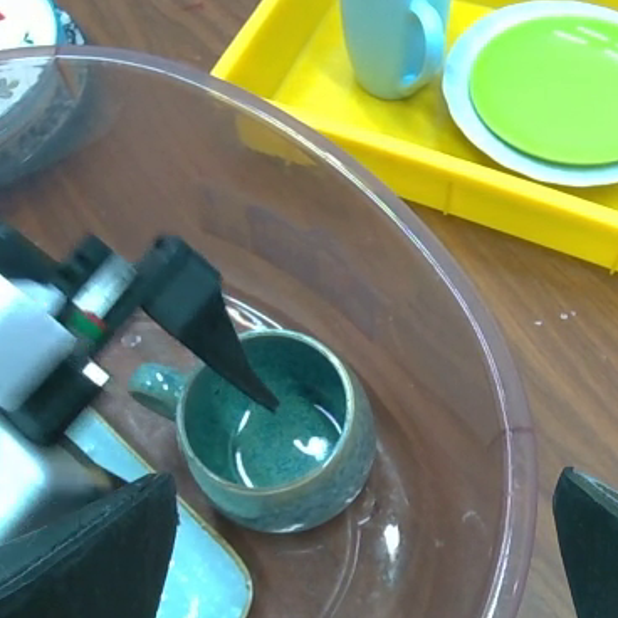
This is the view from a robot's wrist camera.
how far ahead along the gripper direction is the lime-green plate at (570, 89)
~40.7 cm
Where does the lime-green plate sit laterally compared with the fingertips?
Right: 14.8 cm
